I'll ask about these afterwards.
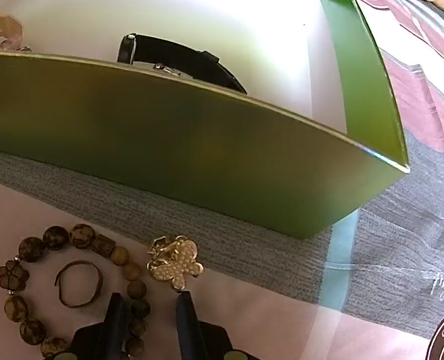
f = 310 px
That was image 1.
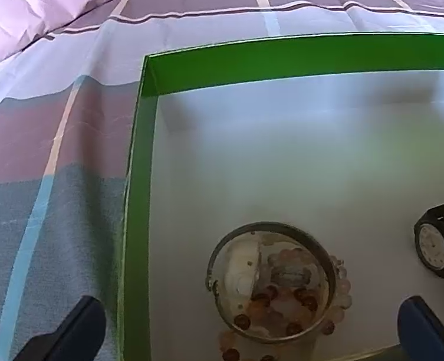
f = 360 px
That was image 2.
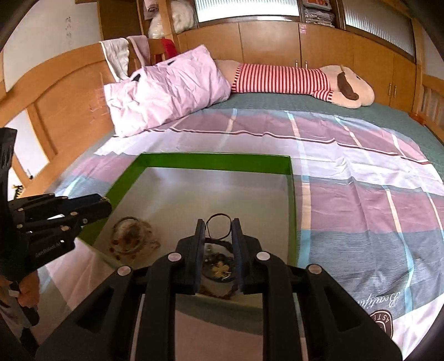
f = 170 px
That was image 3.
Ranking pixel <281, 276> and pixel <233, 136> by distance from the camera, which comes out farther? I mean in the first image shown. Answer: pixel <281, 276>
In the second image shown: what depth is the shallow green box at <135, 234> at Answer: ~6.2 inches
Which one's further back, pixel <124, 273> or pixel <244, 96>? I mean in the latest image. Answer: pixel <244, 96>
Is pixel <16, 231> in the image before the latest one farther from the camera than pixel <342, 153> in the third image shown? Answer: no
